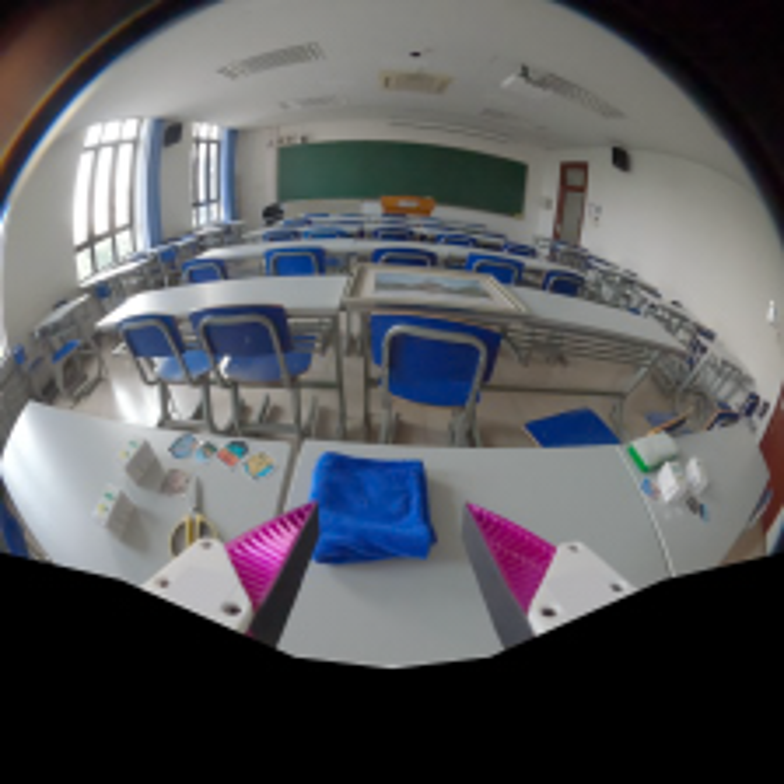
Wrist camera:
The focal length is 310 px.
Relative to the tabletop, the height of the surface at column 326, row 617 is zero centimetres.
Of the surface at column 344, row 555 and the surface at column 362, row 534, the surface at column 344, row 555 is lower.
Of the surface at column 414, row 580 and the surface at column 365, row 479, the surface at column 414, row 580 is lower.
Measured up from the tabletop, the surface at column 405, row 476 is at three centimetres.
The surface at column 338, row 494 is three centimetres above the tabletop.
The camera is thirty-six centimetres above the tabletop.
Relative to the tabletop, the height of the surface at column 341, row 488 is three centimetres.
